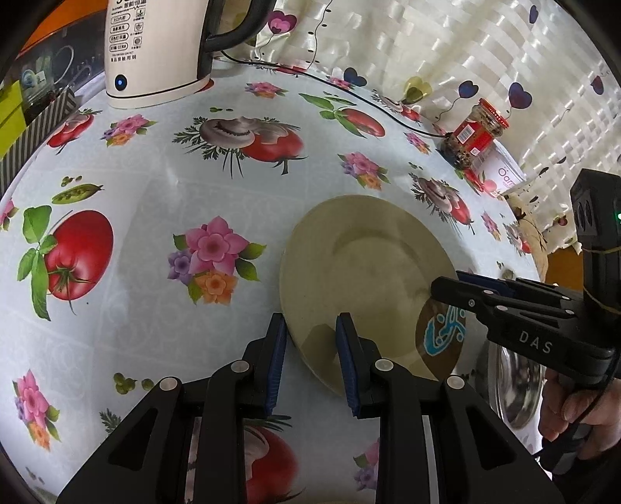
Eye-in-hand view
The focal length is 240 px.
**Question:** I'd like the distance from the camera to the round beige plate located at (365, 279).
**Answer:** 15.5cm

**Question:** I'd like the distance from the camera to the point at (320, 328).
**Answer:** 12.5cm

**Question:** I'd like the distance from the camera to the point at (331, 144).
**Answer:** 22.8cm

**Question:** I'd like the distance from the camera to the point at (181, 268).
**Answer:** 12.6cm

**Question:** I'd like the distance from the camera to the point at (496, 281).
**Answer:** 14.6cm

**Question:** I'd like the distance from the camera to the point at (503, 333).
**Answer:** 8.3cm

